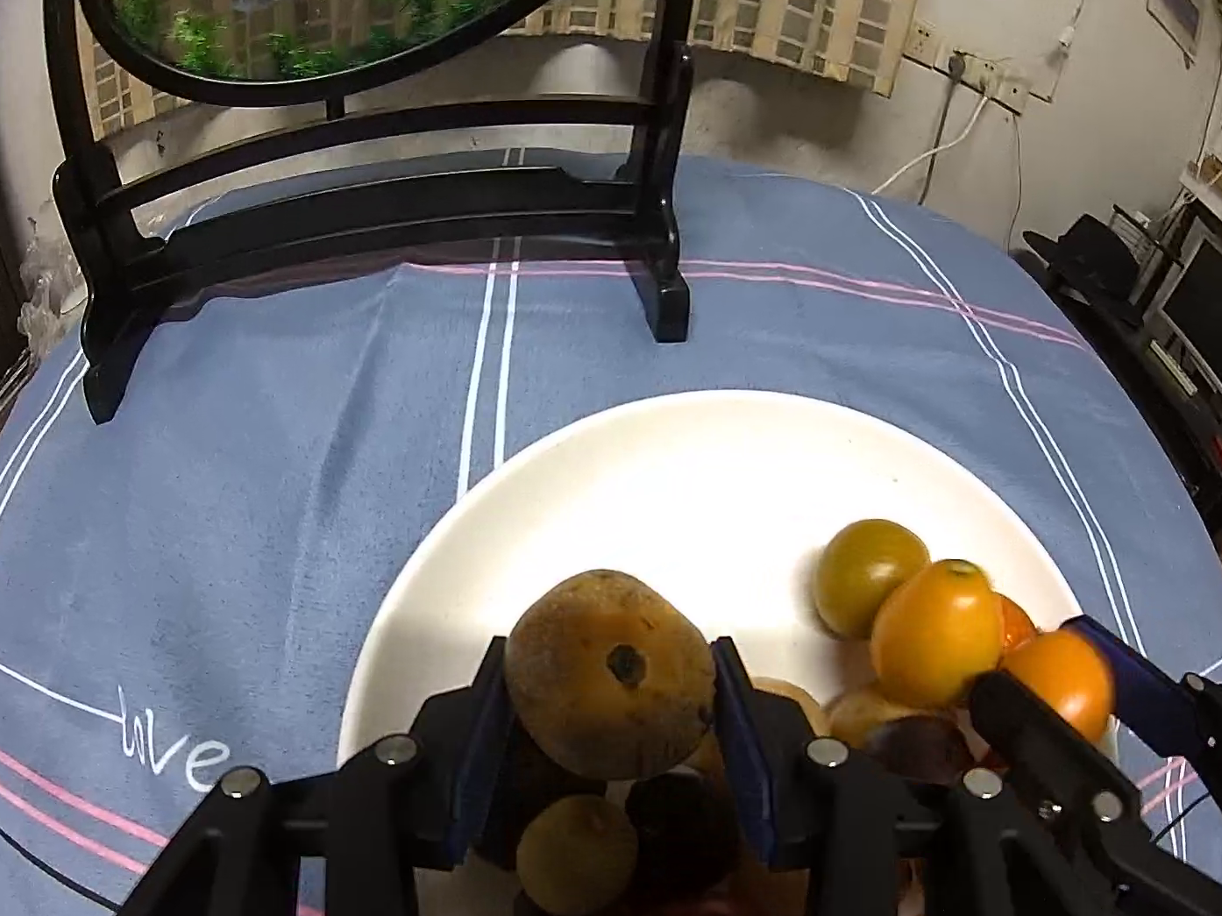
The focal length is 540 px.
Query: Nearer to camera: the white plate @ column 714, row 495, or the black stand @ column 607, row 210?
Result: white plate
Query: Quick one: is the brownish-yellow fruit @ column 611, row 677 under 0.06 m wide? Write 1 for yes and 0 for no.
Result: 1
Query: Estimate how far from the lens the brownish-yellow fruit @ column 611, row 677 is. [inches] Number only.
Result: 4.0
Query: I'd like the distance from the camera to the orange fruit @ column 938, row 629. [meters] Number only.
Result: 0.112
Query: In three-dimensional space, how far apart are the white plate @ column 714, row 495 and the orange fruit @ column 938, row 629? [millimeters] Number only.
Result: 92
